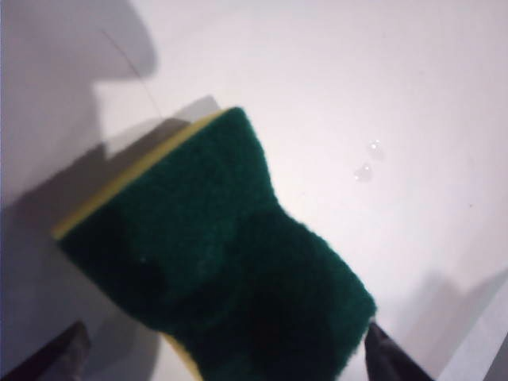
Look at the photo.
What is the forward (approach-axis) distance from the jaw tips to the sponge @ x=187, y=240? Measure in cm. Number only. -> 2.3
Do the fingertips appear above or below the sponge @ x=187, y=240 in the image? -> below
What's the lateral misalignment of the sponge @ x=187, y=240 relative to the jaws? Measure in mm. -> left 13
